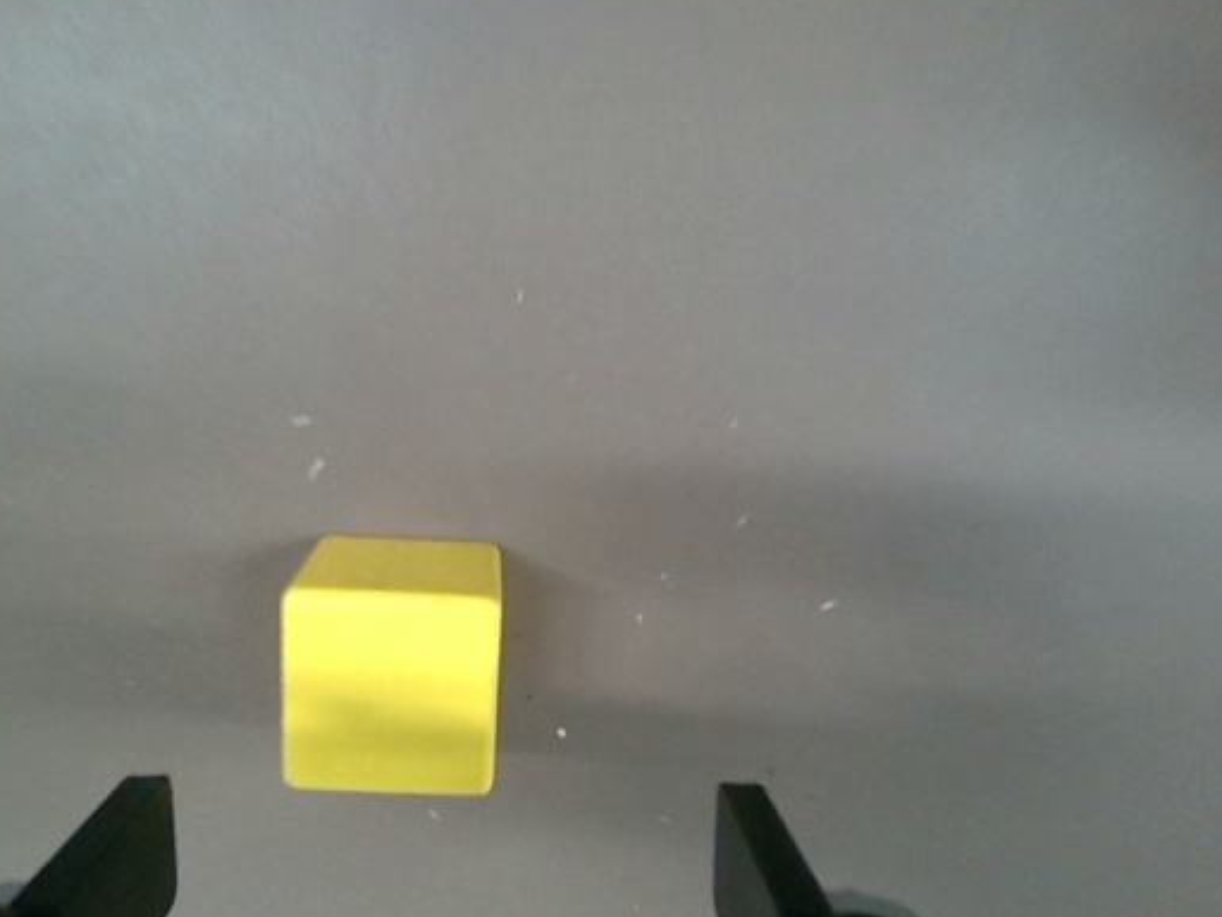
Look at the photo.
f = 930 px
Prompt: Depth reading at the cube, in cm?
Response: The cube sits about 19.8 cm away.

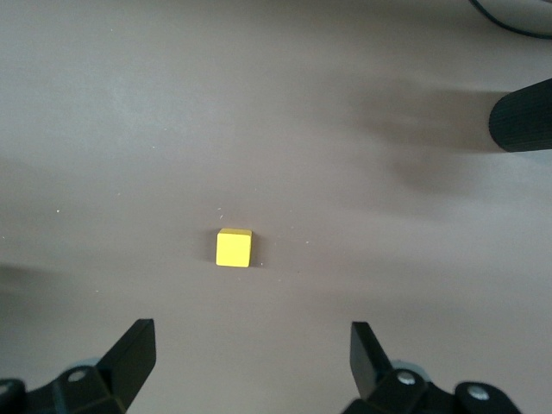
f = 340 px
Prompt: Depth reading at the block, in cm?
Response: The block sits about 49.2 cm away.

